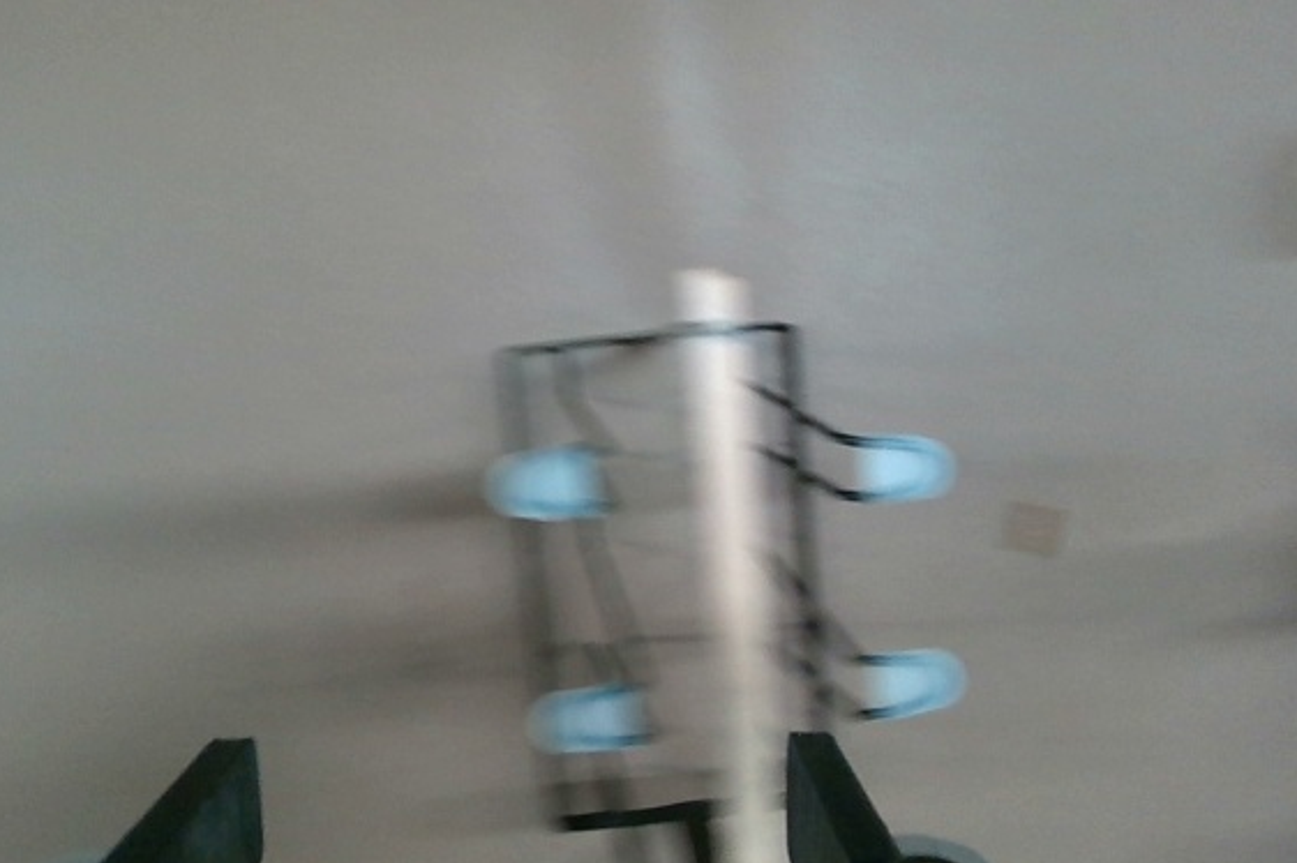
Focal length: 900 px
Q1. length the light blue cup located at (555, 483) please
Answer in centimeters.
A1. 5.3 cm or so.

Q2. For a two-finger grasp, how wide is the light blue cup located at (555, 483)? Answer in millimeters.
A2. The light blue cup located at (555, 483): about 33 mm.

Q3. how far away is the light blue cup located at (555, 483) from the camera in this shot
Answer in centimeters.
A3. Close to 41.6 cm.

